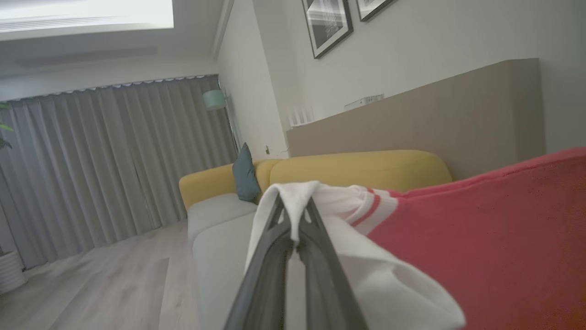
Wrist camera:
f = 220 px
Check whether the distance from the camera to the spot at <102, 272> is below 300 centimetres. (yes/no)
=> Yes
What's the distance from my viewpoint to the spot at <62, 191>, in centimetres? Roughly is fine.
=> 277 centimetres
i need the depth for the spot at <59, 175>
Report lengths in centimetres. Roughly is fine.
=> 275 centimetres
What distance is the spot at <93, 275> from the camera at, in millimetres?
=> 2010 millimetres
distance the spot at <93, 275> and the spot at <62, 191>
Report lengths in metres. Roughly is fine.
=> 1.54 metres
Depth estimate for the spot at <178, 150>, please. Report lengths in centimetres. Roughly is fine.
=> 338 centimetres
